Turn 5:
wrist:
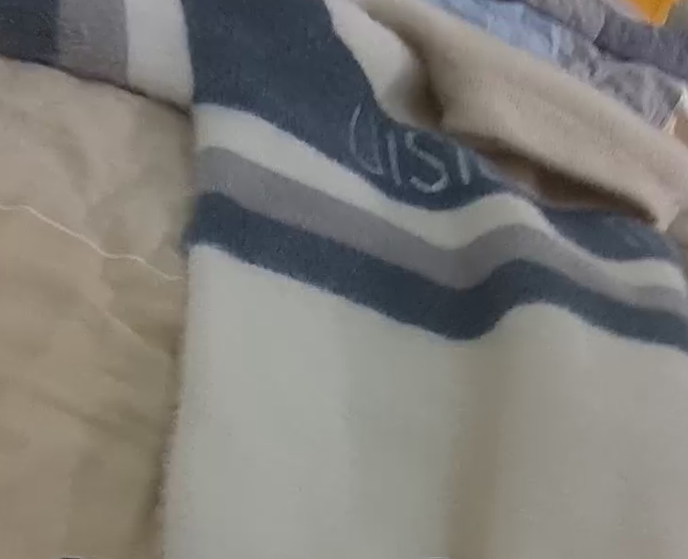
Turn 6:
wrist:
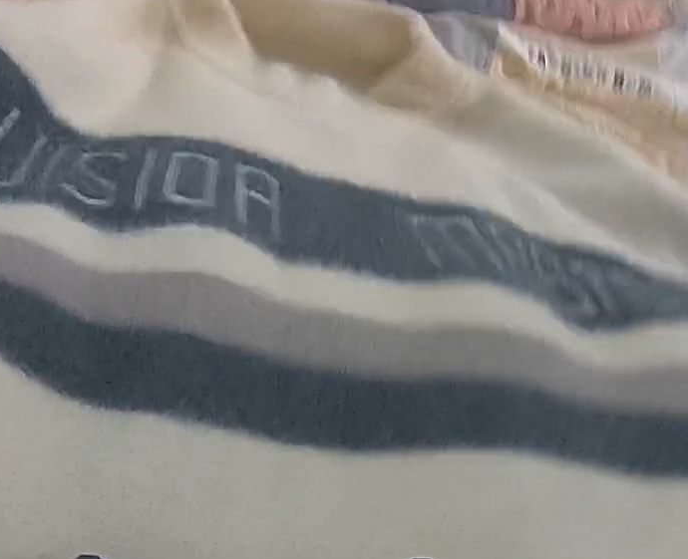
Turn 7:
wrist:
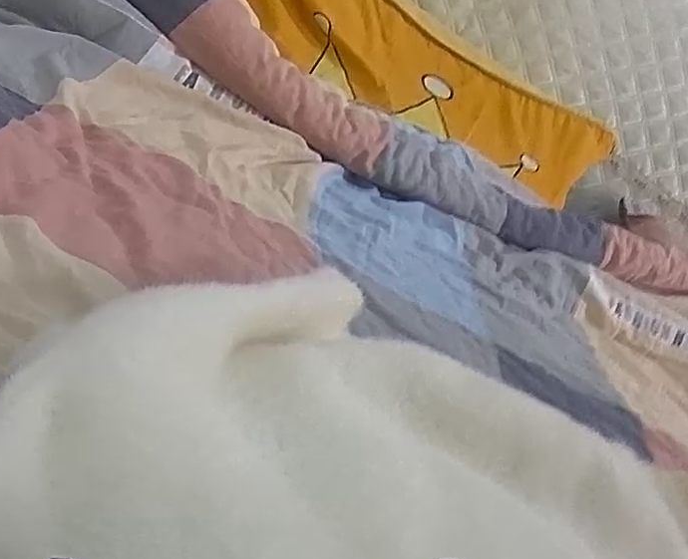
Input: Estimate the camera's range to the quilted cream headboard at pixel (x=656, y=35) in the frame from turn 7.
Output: Its depth is about 48.1 in.
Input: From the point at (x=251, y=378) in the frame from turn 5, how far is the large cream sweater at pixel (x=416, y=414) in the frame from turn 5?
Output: Best guess: 2.8 in.
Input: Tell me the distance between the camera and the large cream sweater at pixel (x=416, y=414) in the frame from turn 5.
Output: It's about 12.0 in away.
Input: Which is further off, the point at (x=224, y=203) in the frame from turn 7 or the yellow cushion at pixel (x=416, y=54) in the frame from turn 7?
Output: Farther: the yellow cushion at pixel (x=416, y=54) in the frame from turn 7
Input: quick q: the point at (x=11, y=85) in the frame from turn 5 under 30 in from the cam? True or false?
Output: True
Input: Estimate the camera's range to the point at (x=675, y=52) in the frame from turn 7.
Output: It's 48.4 in away.
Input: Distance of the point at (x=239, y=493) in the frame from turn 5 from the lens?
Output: It's about 9.7 in away.
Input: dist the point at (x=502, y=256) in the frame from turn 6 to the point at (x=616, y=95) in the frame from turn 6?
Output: Best guess: 20.5 in.
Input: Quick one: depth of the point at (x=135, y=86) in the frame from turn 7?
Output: 26.4 in or so.
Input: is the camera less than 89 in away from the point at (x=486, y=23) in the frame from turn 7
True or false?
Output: True
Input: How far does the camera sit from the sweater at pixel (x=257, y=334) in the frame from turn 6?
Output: I'd estimate 8.9 in.
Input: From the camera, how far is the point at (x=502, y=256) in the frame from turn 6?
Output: About 13.3 in.
